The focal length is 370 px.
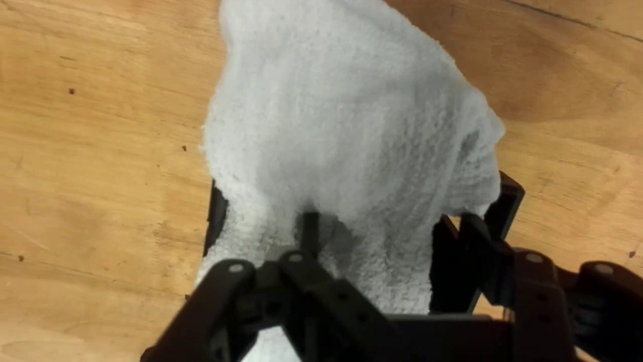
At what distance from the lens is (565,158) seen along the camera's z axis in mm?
287

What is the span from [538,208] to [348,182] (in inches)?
8.87

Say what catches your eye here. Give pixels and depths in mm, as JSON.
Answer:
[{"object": "white towel", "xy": [342, 125], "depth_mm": 150}]

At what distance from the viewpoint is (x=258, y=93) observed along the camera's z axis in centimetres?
15.5

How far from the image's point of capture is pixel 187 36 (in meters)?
0.27

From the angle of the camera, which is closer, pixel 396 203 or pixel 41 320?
pixel 396 203

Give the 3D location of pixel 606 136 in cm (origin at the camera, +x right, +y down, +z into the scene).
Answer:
(21.5, -3.6, 28.0)

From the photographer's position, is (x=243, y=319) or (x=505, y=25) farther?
(x=505, y=25)

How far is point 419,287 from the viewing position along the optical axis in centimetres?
15.5

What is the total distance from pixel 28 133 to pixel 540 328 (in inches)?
14.37

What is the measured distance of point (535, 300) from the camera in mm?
93

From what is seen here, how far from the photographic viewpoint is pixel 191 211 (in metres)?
0.32

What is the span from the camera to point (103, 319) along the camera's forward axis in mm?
360

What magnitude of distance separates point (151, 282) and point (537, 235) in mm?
345

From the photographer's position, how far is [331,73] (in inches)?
5.93

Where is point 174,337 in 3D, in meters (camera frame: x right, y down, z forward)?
(-0.035, 0.036, 0.086)

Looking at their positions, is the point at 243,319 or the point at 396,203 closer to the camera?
the point at 243,319

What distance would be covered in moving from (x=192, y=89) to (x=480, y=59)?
0.21m
